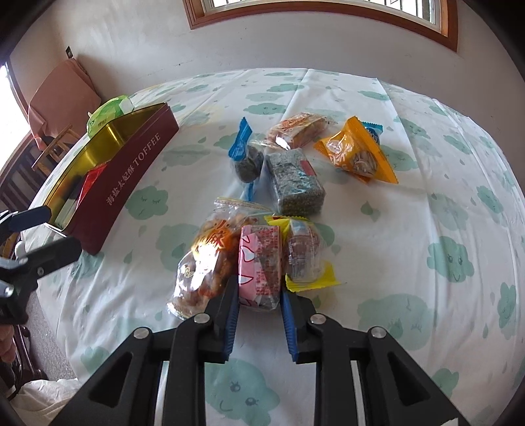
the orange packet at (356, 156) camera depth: 5.9 inches
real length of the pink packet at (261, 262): 1.9 inches
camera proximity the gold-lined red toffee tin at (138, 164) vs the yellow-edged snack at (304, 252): the yellow-edged snack
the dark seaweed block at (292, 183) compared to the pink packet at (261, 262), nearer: the pink packet
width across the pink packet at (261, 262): 0.9 inches
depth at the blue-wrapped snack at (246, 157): 5.4 inches
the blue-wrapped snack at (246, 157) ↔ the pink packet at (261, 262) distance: 2.9 inches
